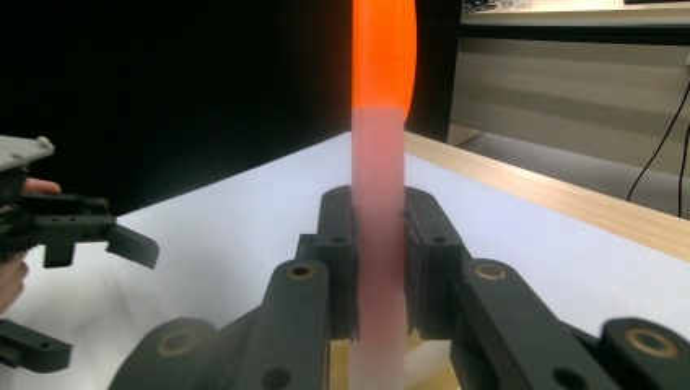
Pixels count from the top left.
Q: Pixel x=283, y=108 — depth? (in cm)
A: 78.5
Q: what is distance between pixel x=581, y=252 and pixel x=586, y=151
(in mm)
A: 1278
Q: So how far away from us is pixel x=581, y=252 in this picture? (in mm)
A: 301
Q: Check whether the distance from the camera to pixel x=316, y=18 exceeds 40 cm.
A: Yep
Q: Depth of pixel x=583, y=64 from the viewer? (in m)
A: 1.240
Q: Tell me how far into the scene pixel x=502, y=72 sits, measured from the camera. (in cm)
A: 146.6
